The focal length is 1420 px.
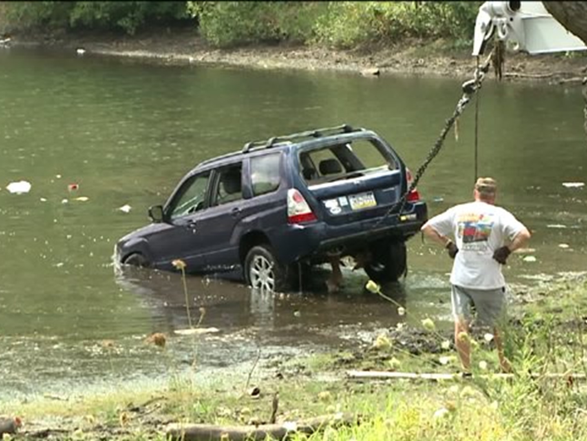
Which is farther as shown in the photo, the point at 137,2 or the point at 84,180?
the point at 137,2

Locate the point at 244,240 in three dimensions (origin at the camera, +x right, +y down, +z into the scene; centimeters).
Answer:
(-56, 23, 1642)

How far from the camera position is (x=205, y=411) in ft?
30.1

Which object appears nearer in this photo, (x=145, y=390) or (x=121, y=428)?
(x=121, y=428)

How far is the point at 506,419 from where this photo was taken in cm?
735

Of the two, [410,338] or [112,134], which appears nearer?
[410,338]

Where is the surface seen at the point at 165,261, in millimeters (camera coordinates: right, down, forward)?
(-1593, 511, 17688)

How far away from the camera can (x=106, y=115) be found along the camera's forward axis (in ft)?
127

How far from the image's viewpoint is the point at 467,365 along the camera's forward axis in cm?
954

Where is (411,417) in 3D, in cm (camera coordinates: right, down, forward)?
(62, 103, 747)

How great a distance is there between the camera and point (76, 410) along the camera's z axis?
10242 millimetres

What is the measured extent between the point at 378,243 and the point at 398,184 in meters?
0.83

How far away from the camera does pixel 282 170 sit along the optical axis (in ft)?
51.6

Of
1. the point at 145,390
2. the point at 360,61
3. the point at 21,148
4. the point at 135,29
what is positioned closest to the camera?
the point at 145,390

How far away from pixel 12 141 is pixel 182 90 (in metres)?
13.9

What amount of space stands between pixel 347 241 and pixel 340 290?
3.46ft

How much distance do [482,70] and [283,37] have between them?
5033 centimetres

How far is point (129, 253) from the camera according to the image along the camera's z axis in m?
18.2

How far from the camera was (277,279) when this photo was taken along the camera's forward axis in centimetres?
1593

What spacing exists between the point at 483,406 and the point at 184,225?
9.87 m

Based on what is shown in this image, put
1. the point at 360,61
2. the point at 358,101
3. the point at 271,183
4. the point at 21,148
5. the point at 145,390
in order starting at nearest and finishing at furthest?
the point at 145,390 → the point at 271,183 → the point at 21,148 → the point at 358,101 → the point at 360,61

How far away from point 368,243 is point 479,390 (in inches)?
312

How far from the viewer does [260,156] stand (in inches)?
637
